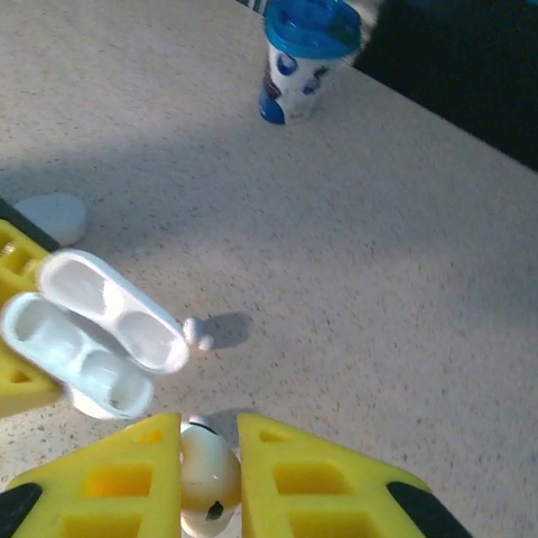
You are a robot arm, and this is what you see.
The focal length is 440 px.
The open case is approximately 5 centimeters in width.
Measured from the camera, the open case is 16 centimeters away.
